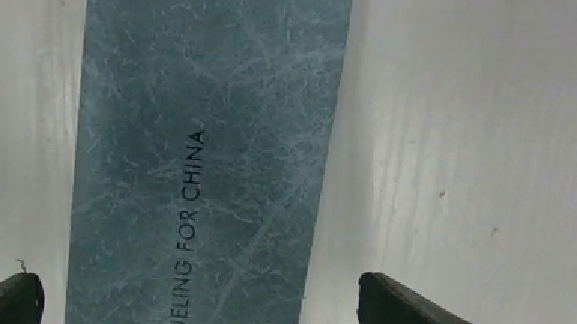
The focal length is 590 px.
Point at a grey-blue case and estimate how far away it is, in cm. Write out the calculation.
Pixel: (205, 156)
Endpoints: (74, 200), (312, 231)
Size in pixels = √((312 − 74)² + (231 − 200)²) = 240 px
Physical size ≈ 6.4 cm
Depth = focal length × physical size ÷ size in pixels = 590 × 6.4 ÷ 240 = 15.7 cm
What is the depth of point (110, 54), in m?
0.148
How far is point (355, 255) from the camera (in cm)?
18.9
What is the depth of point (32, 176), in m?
0.192
